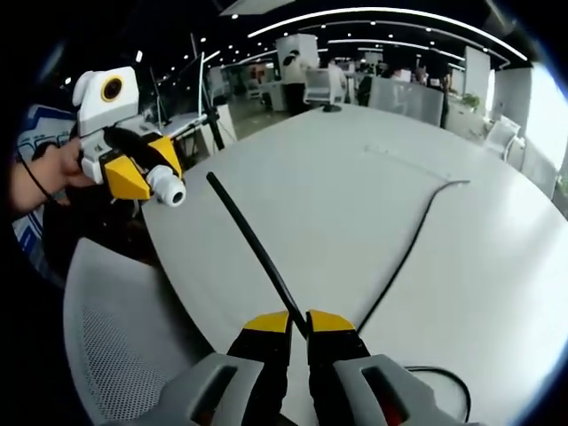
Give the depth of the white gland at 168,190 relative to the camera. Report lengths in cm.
Estimated at 9.7 centimeters.

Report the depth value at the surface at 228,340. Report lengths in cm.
Depth: 19.9 centimeters.

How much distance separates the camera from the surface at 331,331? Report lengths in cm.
7.7 centimeters or so.

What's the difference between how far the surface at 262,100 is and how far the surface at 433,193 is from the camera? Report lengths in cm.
Depth difference is 343.6 centimeters.

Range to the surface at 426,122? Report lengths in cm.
It's 73.4 centimeters away.

